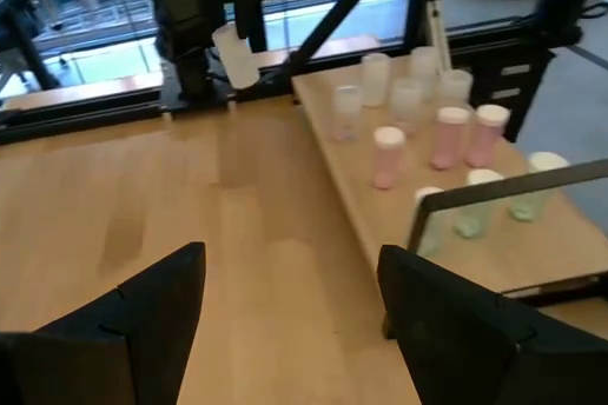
### Should the robot shift its gripper right or left to close the space between the gripper and the pink bottle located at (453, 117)?
A. left
B. right
B.

### gripper stays still: does the white cap located at (493, 114) need to go right to line up with it?
A. No
B. Yes
A.

